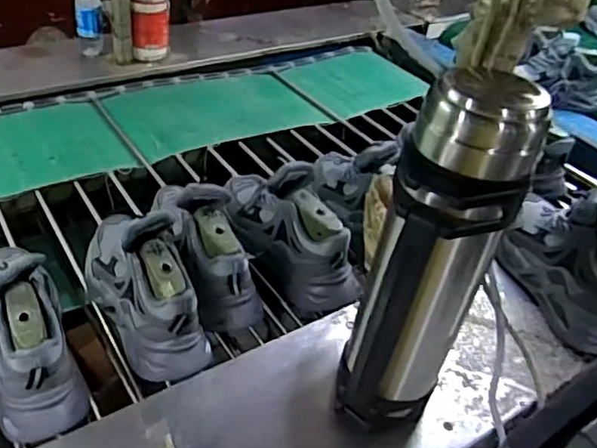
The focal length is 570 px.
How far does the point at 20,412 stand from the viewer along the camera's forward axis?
0.613 metres

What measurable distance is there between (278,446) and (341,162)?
559 mm

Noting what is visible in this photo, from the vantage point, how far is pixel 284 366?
711mm

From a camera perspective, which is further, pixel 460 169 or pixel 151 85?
pixel 151 85

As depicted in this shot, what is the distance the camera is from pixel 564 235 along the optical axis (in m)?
0.861

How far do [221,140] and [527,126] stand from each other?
797mm

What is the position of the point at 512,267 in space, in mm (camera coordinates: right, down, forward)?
(327, 66, 920)

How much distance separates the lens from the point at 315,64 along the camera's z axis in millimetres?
1556

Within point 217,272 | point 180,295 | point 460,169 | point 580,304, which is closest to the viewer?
point 460,169

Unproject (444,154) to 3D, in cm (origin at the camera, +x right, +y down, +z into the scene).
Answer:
(12.3, -5.9, 49.7)

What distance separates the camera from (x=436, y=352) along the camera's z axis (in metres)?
0.651

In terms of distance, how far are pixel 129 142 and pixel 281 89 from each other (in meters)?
0.455

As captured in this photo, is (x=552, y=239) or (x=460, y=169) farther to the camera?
(x=552, y=239)

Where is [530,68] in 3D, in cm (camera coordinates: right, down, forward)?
(55.4, -37.4, 143.0)

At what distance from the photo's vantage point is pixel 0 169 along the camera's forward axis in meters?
1.001

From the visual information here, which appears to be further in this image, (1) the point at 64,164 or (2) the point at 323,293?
(1) the point at 64,164

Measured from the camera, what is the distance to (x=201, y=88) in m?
1.360

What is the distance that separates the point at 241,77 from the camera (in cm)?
145.1

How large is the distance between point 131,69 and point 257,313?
2.592 ft

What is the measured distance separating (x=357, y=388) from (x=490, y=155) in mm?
300

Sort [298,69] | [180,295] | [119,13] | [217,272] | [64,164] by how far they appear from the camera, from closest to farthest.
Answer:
1. [180,295]
2. [217,272]
3. [64,164]
4. [119,13]
5. [298,69]

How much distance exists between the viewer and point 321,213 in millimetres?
815

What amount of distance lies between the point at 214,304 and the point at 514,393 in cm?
39.6
